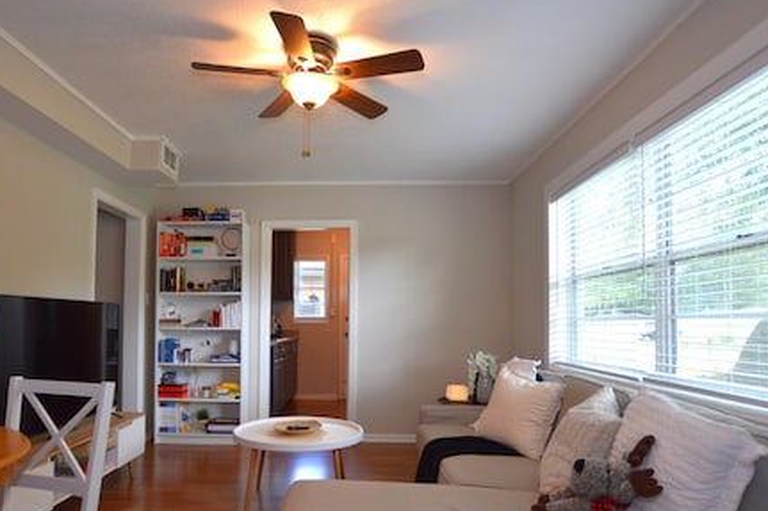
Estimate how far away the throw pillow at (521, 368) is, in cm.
299.1
